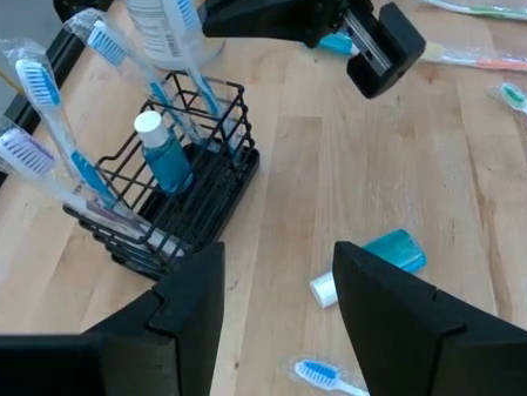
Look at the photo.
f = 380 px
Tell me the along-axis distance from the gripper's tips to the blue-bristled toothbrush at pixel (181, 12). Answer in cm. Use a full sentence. The along-axis distance from the fingertips to the blue-bristled toothbrush at pixel (181, 12) works out to 15.4 cm.
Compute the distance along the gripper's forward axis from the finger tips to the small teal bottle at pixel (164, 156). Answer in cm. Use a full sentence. Along the gripper's pointing direction, the small teal bottle at pixel (164, 156) lies ahead of the fingertips by 21.5 cm.
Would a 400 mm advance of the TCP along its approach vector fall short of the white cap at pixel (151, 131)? No.
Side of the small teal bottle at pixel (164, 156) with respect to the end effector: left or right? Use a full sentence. With respect to the fingers, the small teal bottle at pixel (164, 156) is located on the left.
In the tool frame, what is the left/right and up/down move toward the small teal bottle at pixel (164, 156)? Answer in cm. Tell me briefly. Go 7.7 cm left and 3.0 cm down.
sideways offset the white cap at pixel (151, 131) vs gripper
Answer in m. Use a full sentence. The side-to-side move that centers the gripper on the white cap at pixel (151, 131) is 0.081 m left.
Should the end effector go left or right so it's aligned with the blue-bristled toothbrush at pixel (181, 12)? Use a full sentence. For alignment with the blue-bristled toothbrush at pixel (181, 12), the direction of travel is left.
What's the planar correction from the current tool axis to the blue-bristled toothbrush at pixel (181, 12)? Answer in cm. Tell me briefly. Move 4.8 cm left and 7.7 cm up.
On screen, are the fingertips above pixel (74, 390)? Yes.
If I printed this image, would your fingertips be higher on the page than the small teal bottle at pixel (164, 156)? No.
